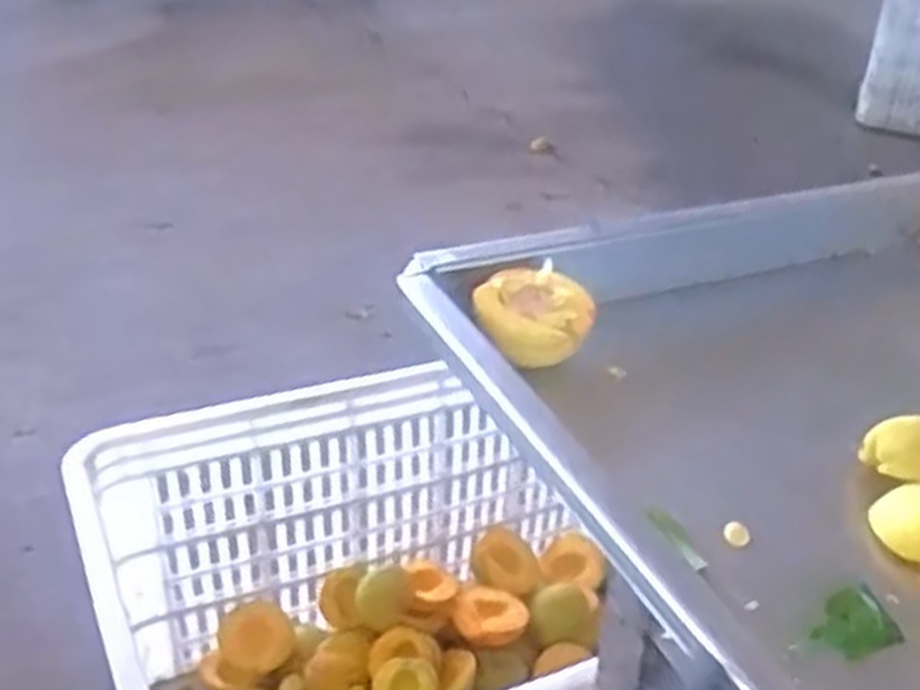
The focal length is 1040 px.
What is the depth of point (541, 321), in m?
0.638
